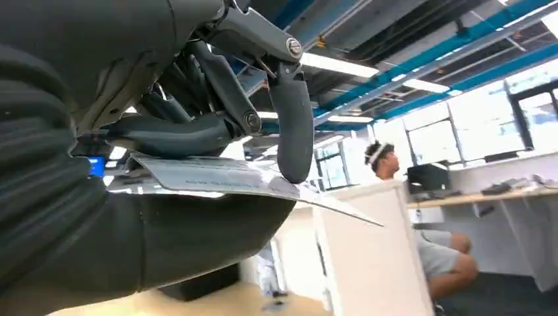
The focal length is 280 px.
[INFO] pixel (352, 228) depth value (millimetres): 378
